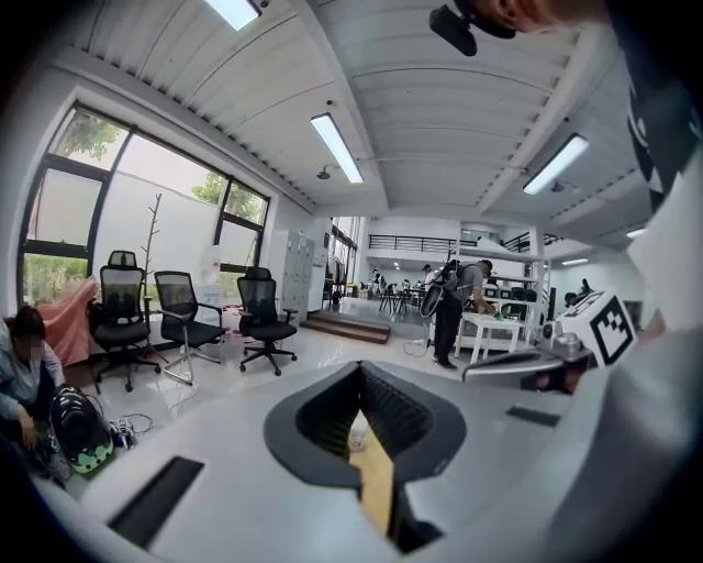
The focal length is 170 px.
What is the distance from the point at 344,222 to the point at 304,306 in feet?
9.21

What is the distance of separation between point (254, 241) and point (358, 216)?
7.643 feet

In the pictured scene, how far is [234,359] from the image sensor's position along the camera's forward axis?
163.4cm

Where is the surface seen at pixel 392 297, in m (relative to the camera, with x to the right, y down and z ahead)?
(1.082, 0.471, 4.560)

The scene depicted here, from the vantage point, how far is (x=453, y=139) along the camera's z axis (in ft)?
4.78

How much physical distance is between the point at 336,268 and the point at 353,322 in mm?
2070

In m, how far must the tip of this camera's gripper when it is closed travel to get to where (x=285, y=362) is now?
2.15

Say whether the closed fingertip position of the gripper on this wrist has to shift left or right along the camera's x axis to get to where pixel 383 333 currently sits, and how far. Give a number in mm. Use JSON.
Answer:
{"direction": "right", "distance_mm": 565}

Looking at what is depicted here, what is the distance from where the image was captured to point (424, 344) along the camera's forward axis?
9.479ft

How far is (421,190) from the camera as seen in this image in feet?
9.18

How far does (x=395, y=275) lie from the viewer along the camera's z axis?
4.93m

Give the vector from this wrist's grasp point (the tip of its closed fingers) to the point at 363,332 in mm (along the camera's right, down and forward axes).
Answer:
(163, 945, 2983)

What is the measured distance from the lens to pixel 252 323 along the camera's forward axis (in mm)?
1788

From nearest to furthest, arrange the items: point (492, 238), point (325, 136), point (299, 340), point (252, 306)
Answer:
1. point (325, 136)
2. point (252, 306)
3. point (299, 340)
4. point (492, 238)

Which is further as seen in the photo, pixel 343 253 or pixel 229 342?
pixel 343 253

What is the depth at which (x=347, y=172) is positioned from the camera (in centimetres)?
202.0

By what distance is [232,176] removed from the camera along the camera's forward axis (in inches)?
84.36

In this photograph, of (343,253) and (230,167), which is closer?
(230,167)

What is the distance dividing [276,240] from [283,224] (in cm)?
52.6

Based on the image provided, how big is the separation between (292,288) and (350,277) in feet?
7.26

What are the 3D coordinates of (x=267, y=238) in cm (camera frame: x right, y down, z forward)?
(-168.6, -83.1, 296.1)

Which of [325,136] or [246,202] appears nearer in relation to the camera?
[325,136]

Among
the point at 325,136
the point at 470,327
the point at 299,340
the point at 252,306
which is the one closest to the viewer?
the point at 325,136

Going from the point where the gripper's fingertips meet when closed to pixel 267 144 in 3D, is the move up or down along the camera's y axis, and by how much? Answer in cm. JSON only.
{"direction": "up", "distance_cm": 204.5}

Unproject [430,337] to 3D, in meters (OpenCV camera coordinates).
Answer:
(1.401, 1.042, 2.819)

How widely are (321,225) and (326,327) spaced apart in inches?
111.15

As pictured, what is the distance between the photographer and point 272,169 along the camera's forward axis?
8.239 ft
